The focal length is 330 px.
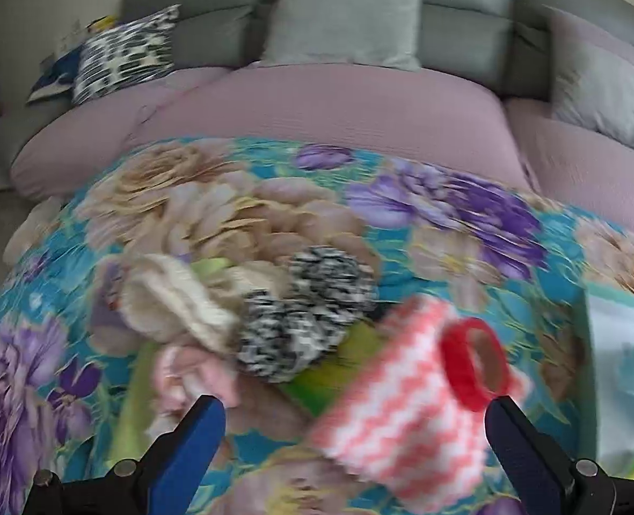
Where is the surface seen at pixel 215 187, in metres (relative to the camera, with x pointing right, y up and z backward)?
(-0.113, 0.079, -0.349)

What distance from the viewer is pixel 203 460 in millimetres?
86

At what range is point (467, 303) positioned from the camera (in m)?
0.23

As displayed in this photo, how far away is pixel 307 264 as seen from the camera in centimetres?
19.6

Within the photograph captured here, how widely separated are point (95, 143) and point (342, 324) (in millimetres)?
809

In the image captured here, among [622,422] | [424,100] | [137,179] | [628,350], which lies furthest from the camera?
[424,100]

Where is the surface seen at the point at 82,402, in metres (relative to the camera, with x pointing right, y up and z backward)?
(-0.188, -0.102, -0.192)

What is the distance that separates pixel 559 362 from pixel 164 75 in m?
1.21

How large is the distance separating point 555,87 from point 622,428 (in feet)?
2.40

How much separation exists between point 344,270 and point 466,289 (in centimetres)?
11.3

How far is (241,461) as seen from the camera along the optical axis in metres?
0.17

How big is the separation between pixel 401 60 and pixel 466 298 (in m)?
0.66

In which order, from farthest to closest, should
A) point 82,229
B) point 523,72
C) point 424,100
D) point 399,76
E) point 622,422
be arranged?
1. point 523,72
2. point 399,76
3. point 424,100
4. point 82,229
5. point 622,422

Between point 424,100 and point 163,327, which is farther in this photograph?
point 424,100

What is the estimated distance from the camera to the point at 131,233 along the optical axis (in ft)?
1.00

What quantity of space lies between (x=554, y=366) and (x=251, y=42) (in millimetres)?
1148

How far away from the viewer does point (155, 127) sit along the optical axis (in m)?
0.57

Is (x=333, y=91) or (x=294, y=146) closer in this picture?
(x=294, y=146)

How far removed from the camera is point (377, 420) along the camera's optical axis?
13.8 cm

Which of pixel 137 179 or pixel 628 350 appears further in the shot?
pixel 137 179

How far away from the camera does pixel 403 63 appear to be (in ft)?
2.16

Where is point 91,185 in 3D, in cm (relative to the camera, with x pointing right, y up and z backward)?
(-34.1, 12.2, -40.7)

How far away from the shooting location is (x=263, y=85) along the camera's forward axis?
61.2 cm
